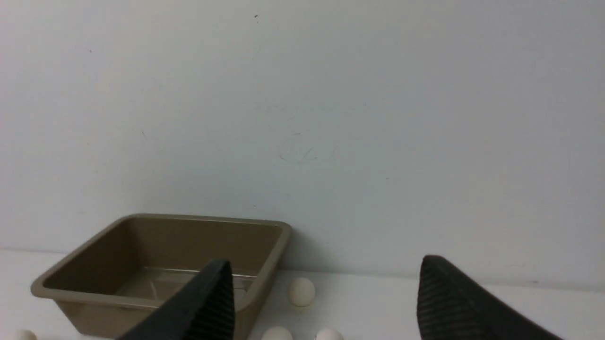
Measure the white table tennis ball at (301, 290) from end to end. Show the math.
Real size ≈ 4.0 cm
Edges: (301, 277), (301, 306)
Size in pixels = 306 - 277 = 29 px
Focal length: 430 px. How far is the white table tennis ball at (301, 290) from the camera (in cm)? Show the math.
Distance from the camera = focal length · real size / size in pixels = 430 · 4.0 / 29 = 59.3 cm
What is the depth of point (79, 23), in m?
0.639
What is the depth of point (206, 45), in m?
0.612
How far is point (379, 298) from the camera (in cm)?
63.8
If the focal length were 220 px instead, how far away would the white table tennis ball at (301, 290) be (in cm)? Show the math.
Distance from the camera = focal length · real size / size in pixels = 220 · 4.0 / 29 = 30.3 cm
